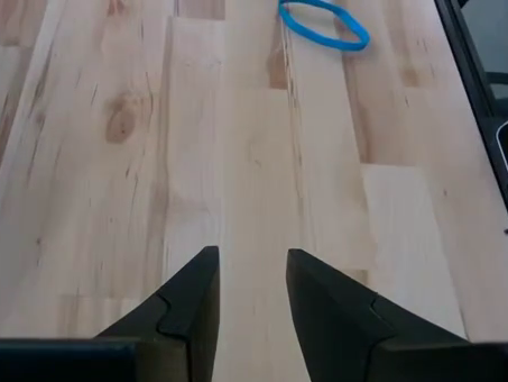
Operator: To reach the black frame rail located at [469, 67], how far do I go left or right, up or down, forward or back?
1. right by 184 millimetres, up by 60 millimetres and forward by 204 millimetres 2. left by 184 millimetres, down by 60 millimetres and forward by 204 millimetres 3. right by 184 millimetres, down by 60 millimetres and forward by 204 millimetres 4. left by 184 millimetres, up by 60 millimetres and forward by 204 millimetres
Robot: 1
